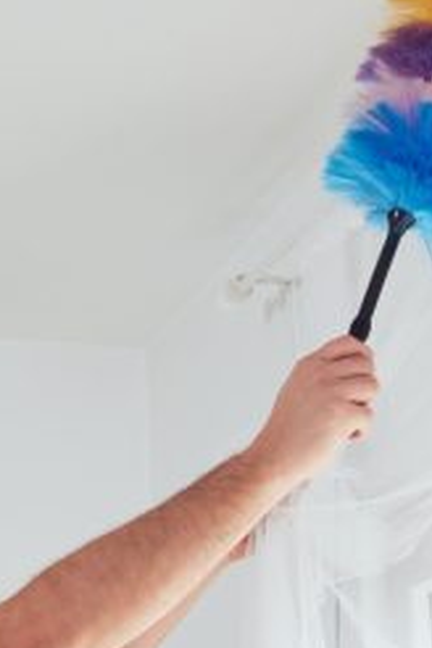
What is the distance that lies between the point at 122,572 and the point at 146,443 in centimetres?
191

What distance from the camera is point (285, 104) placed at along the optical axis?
2.82 m

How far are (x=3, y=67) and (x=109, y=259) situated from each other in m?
0.73

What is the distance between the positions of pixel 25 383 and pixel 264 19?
1314 millimetres

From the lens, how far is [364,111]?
2.08 m

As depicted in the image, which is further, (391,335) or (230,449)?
(230,449)

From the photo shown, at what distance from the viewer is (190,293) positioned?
3.52 metres

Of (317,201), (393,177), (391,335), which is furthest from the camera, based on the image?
(317,201)

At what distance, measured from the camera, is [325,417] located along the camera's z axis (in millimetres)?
1887

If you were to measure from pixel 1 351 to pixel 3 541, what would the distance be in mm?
373

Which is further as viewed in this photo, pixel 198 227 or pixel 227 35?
pixel 198 227

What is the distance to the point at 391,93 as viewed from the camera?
207 centimetres

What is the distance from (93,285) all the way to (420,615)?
4.39ft

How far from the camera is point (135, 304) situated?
3577 millimetres

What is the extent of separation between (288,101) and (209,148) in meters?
0.19

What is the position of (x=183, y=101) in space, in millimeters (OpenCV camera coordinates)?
(-47, -320, 2798)

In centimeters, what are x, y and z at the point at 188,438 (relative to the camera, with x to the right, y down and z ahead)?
(-5, 21, 354)

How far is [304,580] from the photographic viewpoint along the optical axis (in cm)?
248

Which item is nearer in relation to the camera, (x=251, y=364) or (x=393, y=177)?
(x=393, y=177)

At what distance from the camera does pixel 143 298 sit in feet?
11.6

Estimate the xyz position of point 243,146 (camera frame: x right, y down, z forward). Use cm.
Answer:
(4, -27, 295)

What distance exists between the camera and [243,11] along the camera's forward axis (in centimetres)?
257

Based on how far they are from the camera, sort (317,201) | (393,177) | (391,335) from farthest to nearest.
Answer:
(317,201) > (391,335) > (393,177)
